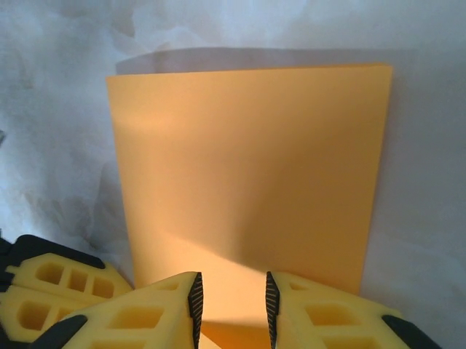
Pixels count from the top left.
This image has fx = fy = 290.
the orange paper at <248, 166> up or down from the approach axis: up
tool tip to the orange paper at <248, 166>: 1.5 in
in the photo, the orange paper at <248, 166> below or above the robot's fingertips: above
